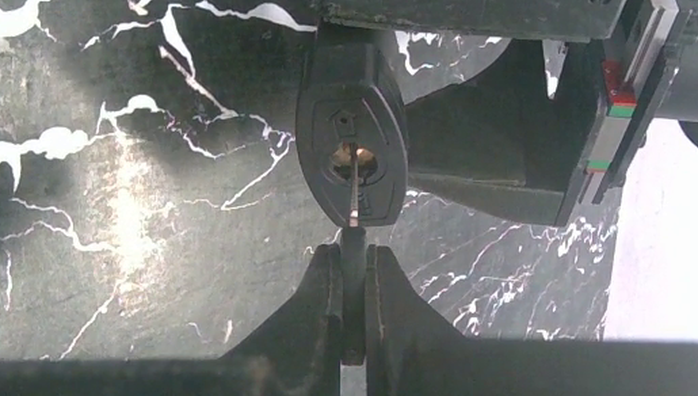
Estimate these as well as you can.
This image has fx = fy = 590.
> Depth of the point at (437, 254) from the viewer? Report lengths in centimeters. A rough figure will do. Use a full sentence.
The z-distance from the camera to the point at (437, 254) is 33 cm.
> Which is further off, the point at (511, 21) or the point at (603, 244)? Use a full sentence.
Between the point at (511, 21) and the point at (603, 244), the one lying at greater depth is the point at (603, 244).
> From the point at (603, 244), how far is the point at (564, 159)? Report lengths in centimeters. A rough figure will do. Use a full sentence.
A straight line from the point at (603, 244) to the point at (564, 159) would be 48 cm long.
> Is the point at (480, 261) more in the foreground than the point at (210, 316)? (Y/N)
N.
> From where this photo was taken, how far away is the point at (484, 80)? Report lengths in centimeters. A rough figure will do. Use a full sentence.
In this image, the depth of the point at (484, 80) is roughly 23 cm.
